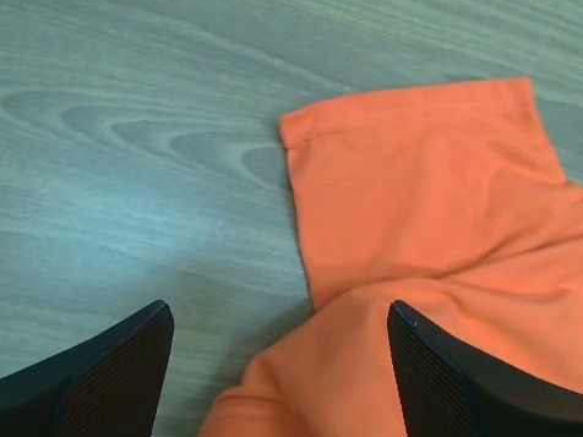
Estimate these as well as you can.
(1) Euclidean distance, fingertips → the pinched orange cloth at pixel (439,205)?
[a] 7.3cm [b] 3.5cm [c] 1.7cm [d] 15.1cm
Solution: d
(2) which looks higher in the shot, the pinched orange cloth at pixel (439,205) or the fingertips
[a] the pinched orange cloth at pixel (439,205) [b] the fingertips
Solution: a
